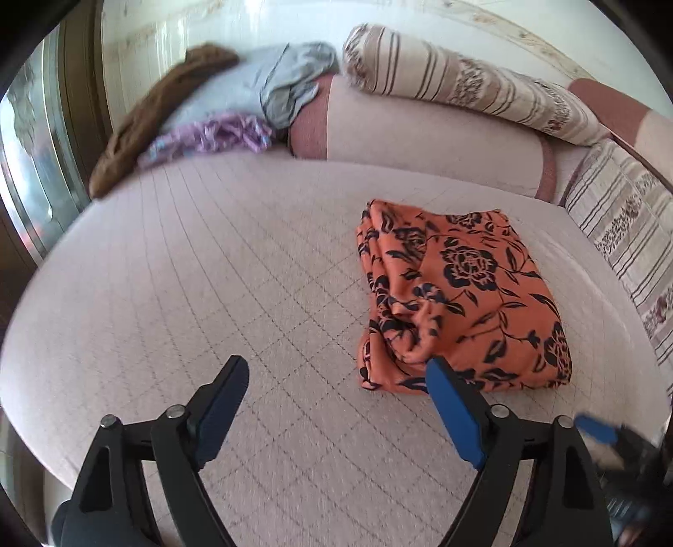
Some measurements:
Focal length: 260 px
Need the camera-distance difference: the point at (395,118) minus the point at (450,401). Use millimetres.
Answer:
432 millimeters
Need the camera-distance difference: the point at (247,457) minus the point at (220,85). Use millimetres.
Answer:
-328 millimeters
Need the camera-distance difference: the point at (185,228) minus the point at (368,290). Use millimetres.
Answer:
57 millimeters
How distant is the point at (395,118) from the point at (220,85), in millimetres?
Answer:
487 millimeters
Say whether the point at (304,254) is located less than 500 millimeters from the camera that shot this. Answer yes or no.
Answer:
yes
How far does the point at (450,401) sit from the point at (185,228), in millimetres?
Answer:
409 millimeters
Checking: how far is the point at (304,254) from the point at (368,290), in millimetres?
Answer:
96 millimeters
